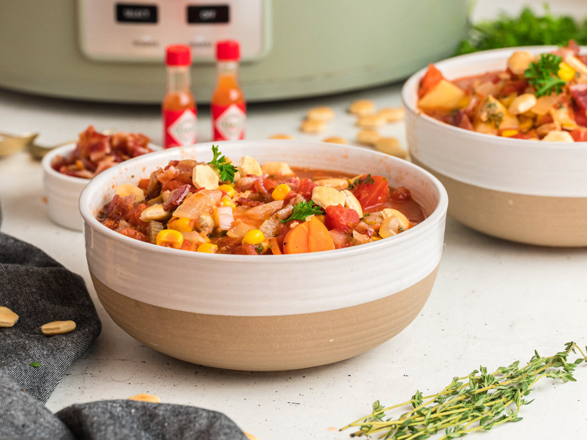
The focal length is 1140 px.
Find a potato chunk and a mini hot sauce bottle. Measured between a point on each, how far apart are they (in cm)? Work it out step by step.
Potato chunk: pixel (442, 96), depth: about 58.0 cm
Mini hot sauce bottle: pixel (178, 100), depth: about 66.5 cm
Difference across the image: about 14.2 cm
Depth difference = 66.5 - 58.0 = 8.5 cm
Straight-line distance = sqrt(difference across the image^2 + depth difference^2) = sqrt(14.2^2 + 8.5^2) = 16.5 cm
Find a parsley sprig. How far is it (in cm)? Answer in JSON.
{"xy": [545, 75], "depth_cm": 53.8}
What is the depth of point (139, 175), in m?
0.494
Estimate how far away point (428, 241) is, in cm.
43.8
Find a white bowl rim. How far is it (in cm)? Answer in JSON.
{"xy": [250, 258], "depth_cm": 41.0}
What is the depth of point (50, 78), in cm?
72.6
